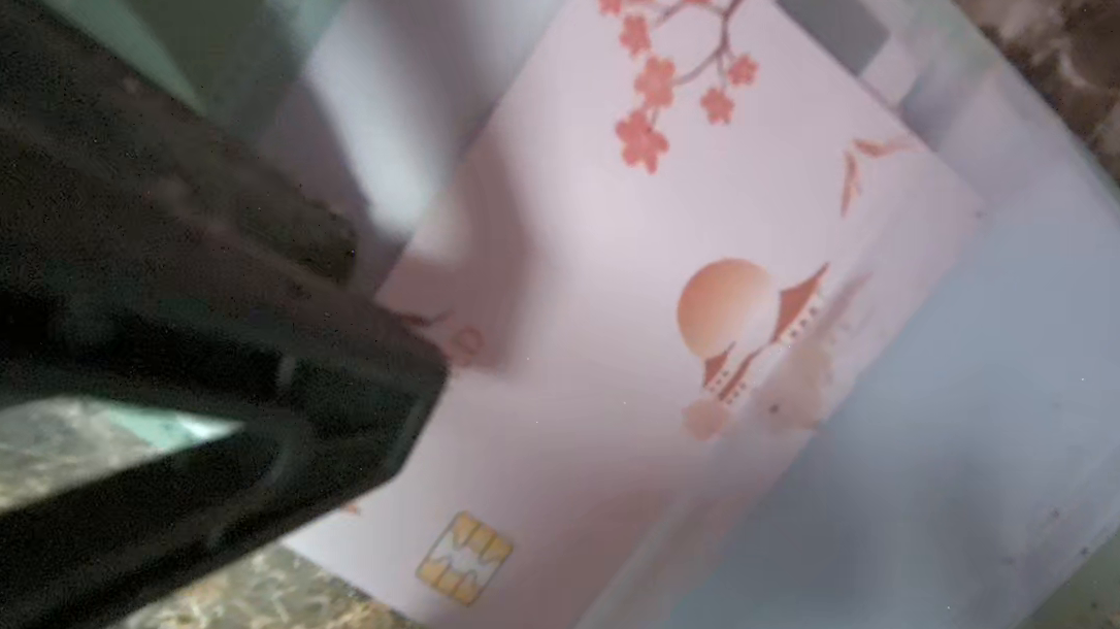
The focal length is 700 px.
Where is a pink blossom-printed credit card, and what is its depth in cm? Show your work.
Pixel: (694, 228)
Edge pixels: (429, 625), (815, 45)
Size in pixels = sqrt((815 - 429)^2 + (625 - 45)^2) = 697 px
Actual size ≈ 8.6 cm
Depth = focal length * actual size / size in pixels = 700 * 8.6 / 697 = 8.6 cm
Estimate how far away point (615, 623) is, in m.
0.10
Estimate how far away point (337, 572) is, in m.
0.09
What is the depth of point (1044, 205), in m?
0.09
